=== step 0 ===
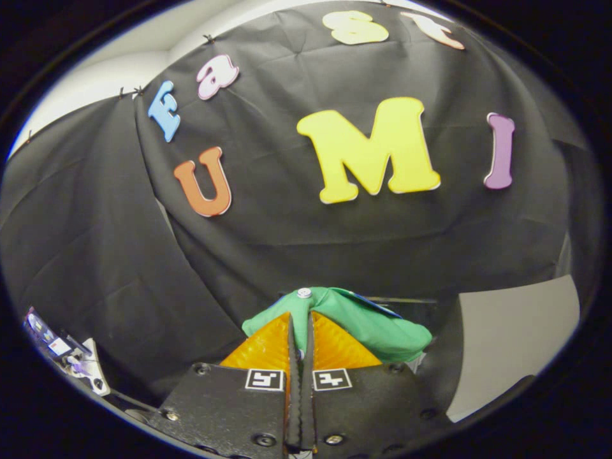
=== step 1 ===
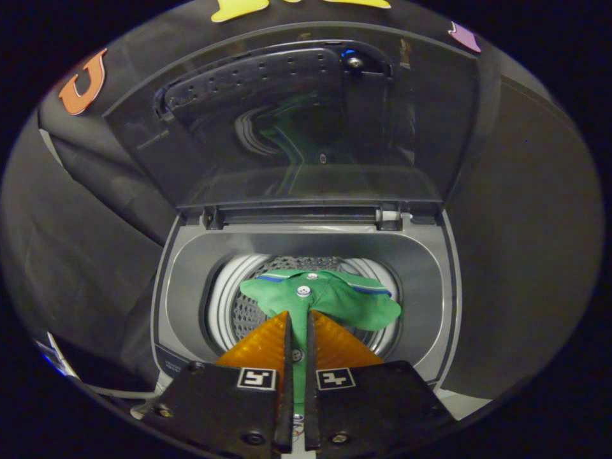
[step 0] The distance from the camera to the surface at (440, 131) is 16 inches.
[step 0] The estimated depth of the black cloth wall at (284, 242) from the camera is 29 inches.
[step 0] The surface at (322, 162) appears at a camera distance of 22 inches.
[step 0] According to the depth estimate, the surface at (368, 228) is 25 inches from the camera.
